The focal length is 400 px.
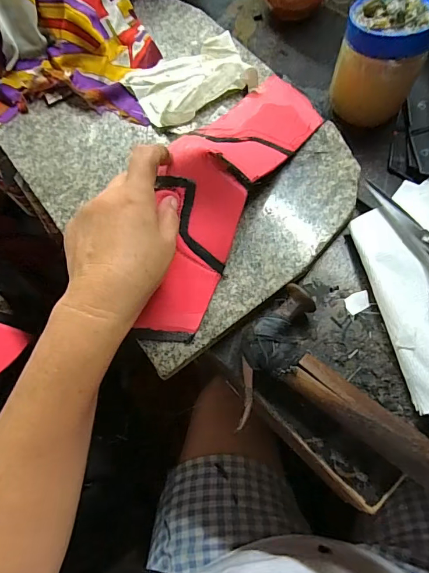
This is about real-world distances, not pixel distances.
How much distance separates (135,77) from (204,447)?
1.452ft

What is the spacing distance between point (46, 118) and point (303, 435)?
0.388 meters

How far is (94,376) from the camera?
255 millimetres

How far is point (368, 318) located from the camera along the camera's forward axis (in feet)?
1.105

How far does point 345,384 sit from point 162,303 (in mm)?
153

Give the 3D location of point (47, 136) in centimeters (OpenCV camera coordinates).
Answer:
(-16.7, -14.9, 40.1)

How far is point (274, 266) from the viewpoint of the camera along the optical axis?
0.339 m

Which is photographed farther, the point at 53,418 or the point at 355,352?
the point at 355,352

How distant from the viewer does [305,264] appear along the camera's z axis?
33.8cm

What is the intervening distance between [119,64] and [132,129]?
0.281 ft

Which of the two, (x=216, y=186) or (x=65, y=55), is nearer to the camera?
(x=216, y=186)

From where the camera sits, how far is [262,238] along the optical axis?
1.143 ft

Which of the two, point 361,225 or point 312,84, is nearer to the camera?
point 361,225

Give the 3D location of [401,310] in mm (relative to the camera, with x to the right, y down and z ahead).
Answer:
(147, 19, 315)

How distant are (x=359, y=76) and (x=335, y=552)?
0.441 meters

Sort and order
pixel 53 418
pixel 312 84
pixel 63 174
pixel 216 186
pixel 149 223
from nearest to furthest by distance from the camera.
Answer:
pixel 53 418
pixel 149 223
pixel 216 186
pixel 63 174
pixel 312 84

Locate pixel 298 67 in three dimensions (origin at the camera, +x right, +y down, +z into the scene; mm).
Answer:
(94, -245, 449)

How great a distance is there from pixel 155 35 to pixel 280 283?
12.83 inches

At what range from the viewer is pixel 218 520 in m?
0.439

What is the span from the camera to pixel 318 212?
356 mm

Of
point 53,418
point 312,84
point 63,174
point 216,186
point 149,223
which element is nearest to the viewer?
point 53,418

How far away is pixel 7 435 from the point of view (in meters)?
0.245

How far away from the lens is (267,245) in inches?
13.64
